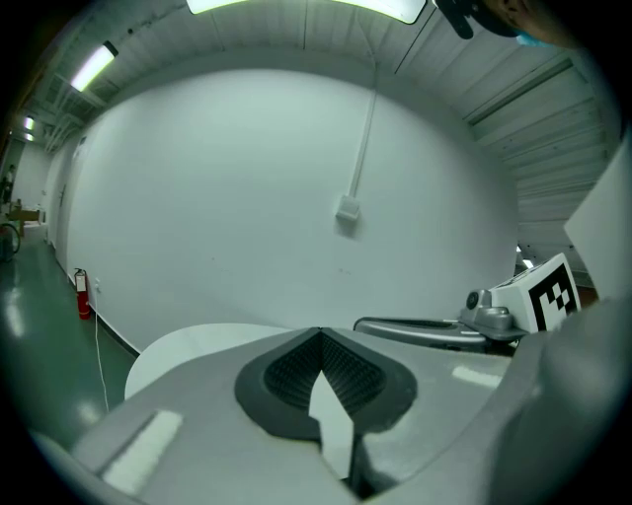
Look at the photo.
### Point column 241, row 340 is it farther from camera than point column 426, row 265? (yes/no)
no

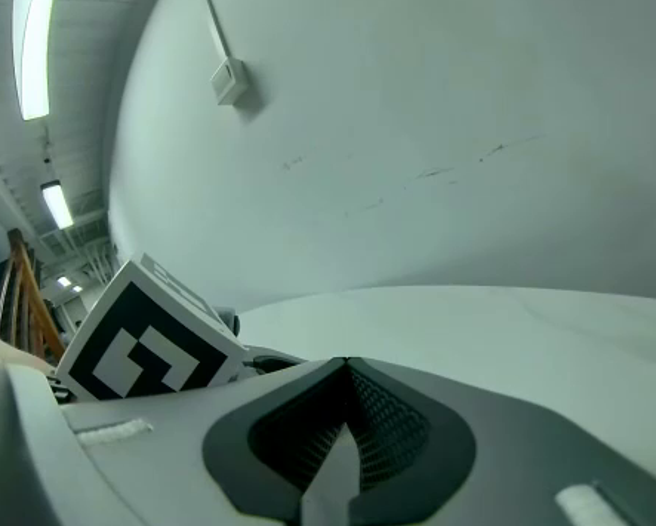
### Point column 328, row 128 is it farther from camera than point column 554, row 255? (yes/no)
yes

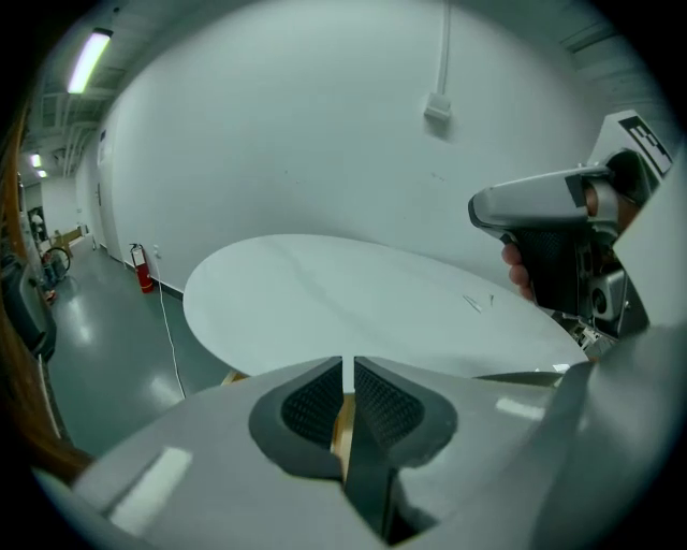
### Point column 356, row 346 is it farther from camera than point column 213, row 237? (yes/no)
no

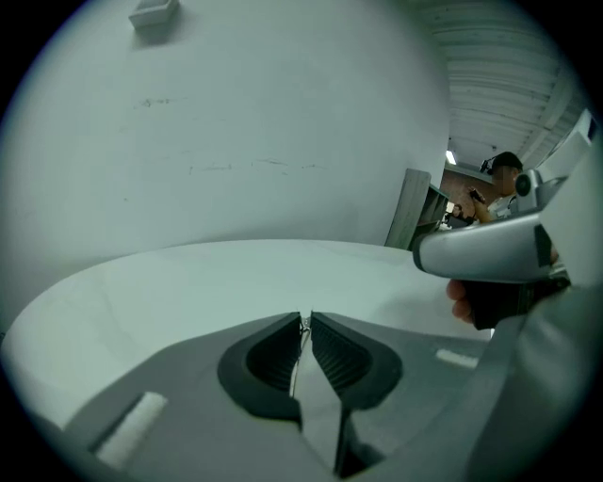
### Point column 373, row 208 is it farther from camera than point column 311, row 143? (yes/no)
yes

